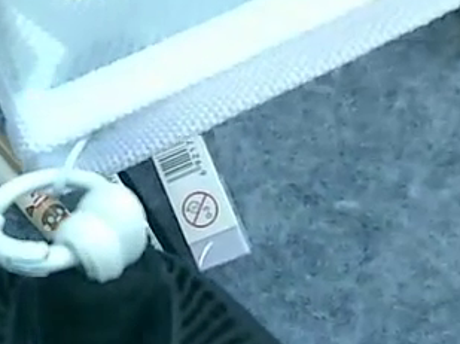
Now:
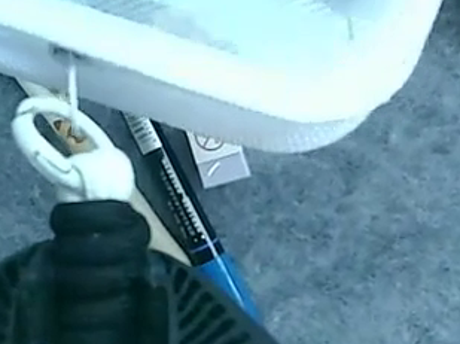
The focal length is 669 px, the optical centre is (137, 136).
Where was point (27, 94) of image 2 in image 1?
out of view
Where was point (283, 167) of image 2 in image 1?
[289, 236]
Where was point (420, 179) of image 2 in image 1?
[450, 237]
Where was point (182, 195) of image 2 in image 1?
hidden
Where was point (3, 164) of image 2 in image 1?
out of view
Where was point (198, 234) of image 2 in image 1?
hidden
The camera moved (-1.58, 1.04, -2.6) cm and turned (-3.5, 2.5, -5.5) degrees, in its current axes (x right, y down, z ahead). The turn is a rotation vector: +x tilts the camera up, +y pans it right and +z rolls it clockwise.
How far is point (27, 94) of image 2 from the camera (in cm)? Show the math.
In image 1: out of view, so can't triangulate
Estimated depth ≈ 23.9 cm
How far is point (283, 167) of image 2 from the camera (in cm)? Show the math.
In image 1: (289, 236)
Lens distortion: small
Corrected for the turn = (289, 236) rotated by (3.5, -2.5, 5.5) degrees = (249, 206)
Disparity in y = 206 − 167 = 39 px
Pixels from centre = 206 − 136 = 70 px
Depth = (focal length × move down − pixels from centre × move ahead) ÷ disparity = (669 × 1.04 − 70 × (-2.6)) ÷ 39 = (695.76 − (-182)) ÷ 39 = 877.76 ÷ 39 = 22.5 cm
